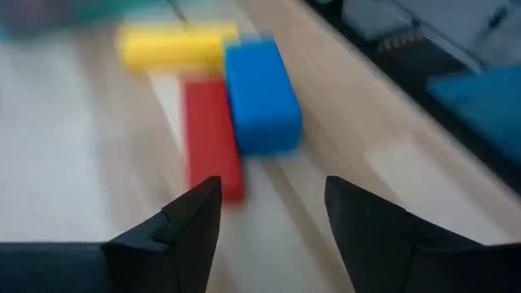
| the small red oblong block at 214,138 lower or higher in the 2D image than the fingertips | Higher. |
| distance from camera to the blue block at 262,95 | 136 mm. |
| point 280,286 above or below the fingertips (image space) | Below. |
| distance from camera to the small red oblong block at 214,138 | 137 mm. |
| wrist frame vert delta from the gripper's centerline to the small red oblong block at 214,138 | 10 mm up. |
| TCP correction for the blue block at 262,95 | 4 mm to the left, 30 mm up. |
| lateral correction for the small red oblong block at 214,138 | Left. |
